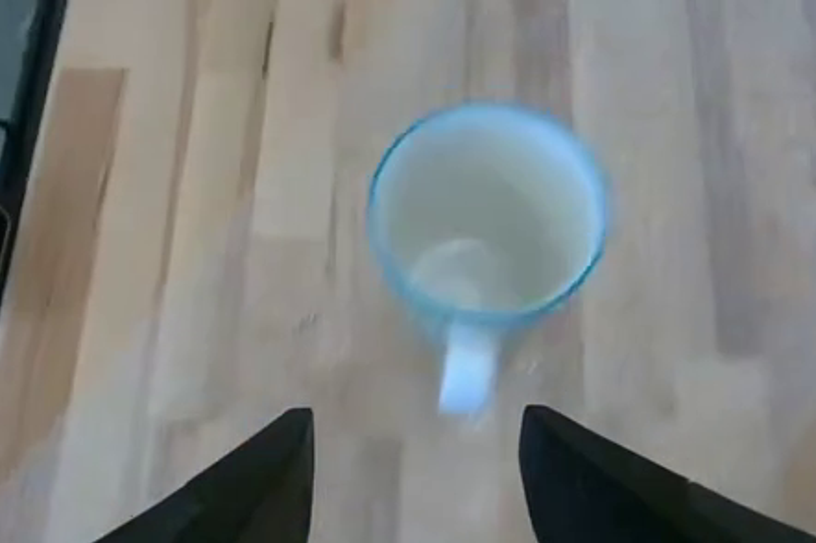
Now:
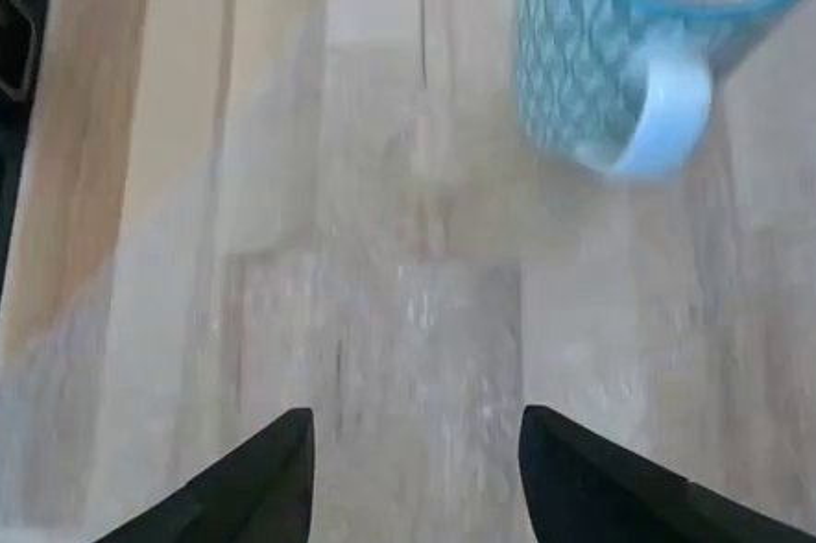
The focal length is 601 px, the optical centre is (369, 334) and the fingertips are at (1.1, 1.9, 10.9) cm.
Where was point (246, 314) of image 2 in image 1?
[169, 477]
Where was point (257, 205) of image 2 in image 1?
[185, 380]
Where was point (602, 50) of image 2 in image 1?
[429, 315]
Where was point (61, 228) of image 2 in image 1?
[24, 388]
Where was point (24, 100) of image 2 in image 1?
out of view
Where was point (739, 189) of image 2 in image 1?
[587, 379]
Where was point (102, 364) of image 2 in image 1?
[47, 520]
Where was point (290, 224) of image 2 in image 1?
[212, 399]
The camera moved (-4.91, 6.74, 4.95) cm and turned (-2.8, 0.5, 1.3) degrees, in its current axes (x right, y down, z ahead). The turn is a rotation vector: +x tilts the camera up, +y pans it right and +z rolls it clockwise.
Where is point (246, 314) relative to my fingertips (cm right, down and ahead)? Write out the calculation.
In image 1: (169, 477)
Lens distortion: small
Corrected for the turn = (169, 477) rotated by (2.8, -0.5, -1.3) degrees = (168, 451)
Disparity in y = 451 - 314 = 137 px
Pixels from centre = 451 - 334 = 117 px
Depth = (focal length · move down - pixels from centre · move ahead) / disparity = (601 · 6.74 - 117 · 4.95) / 137 = (4050.74 - 579.15) / 137 = 3471.59 / 137 = 25.3 cm
Right of the camera = (x - centre x) · depth / focal length = (246 - 369) · 25.3 / 601 = -5.2 cm
Down from the camera = (y - centre y) · depth / focal length = (314 - 334) · 25.3 / 601 = -0.8 cm
Offset = (right, down, depth) - fingertips = (-5.2, -0.8, 25.3) - (1.1, 1.9, 10.9) = (-6.3, -2.7, 14.4) cm
Between the fingers? no
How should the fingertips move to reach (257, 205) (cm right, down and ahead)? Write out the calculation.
In image 1: (185, 380)
Lens distortion: small
Corrected for the turn = (185, 380) rotated by (2.8, -0.5, -1.3) degrees = (181, 355)
Disparity in y = 355 - 205 = 150 px
Pixels from centre = 355 - 334 = 21 px
Depth = (focal length · move down - pixels from centre · move ahead) / disparity = (601 · 6.74 - 21 · 4.95) / 150 = (4050.74 - 103.95) / 150 = 3946.79 / 150 = 26.3 cm
Right of the camera = (x - centre x) · depth / focal length = (257 - 369) · 26.3 / 601 = -4.9 cm
Down from the camera = (y - centre y) · depth / focal length = (205 - 334) · 26.3 / 601 = -5.6 cm
Offset = (right, down, depth) - fingertips = (-4.9, -5.6, 26.3) - (1.1, 1.9, 10.9) = (-6.0, -7.5, 15.4) cm
Between the fingers? no
